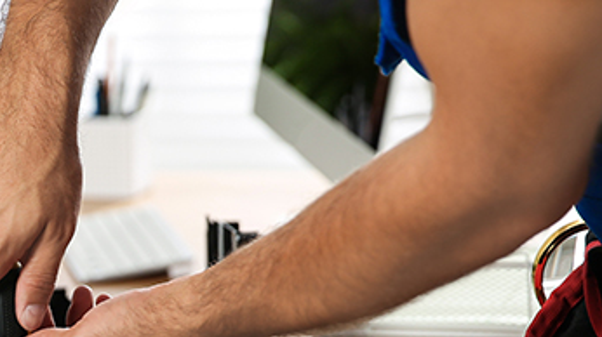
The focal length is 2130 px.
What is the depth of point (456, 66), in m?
1.081
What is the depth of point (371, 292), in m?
1.162
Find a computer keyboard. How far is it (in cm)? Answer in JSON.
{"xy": [124, 245], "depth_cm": 231.6}
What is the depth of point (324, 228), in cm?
116.6
